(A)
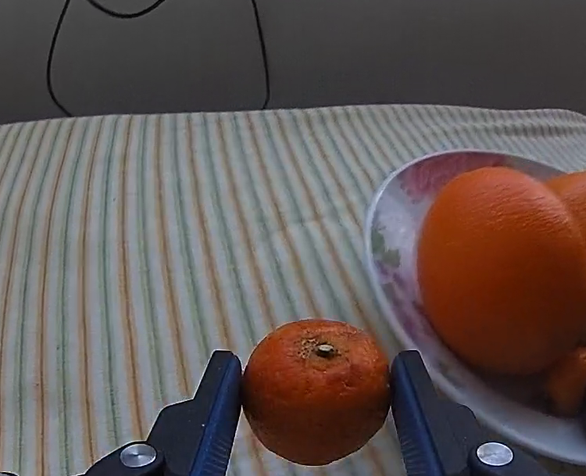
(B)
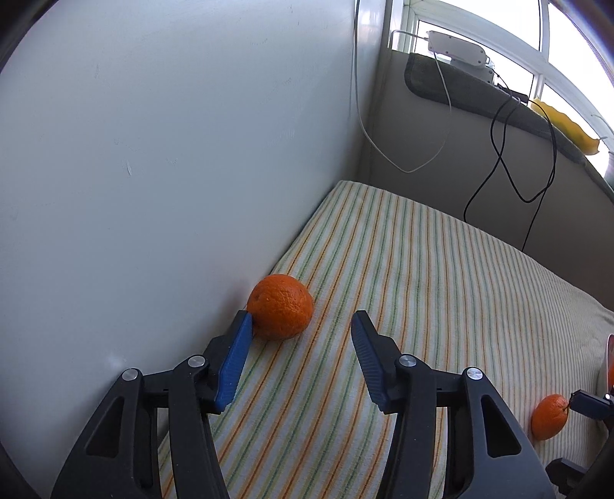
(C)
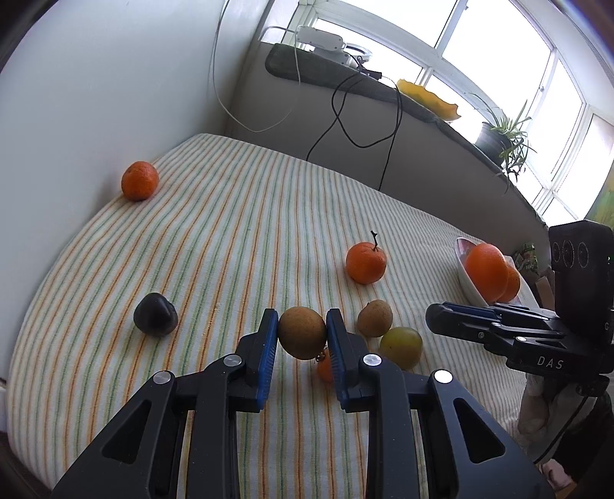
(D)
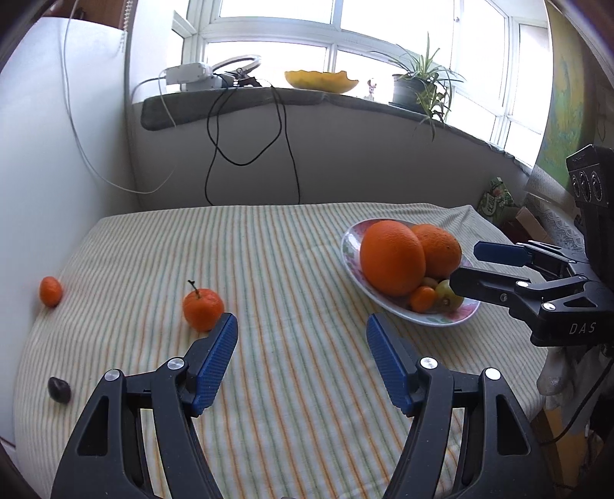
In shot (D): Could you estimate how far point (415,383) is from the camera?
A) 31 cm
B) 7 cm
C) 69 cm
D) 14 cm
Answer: B
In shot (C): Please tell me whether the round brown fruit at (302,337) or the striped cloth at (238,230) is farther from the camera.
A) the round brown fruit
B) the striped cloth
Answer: B
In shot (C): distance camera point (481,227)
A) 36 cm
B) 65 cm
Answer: B
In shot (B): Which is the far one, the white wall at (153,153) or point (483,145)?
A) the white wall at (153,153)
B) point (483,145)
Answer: B
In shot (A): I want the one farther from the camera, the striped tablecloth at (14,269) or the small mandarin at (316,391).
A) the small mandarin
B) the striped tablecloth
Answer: B
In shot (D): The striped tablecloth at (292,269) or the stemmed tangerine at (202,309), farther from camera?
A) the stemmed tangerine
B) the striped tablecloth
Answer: B
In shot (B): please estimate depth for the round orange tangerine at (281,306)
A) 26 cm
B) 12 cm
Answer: B
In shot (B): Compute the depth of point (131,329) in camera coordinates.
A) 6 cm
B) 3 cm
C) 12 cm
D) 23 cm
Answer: A
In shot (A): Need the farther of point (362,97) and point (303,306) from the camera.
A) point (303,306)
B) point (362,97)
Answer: B
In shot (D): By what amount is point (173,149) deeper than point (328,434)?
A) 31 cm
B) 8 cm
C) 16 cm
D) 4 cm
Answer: A
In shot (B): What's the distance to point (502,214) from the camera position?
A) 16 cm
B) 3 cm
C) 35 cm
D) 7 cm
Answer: C
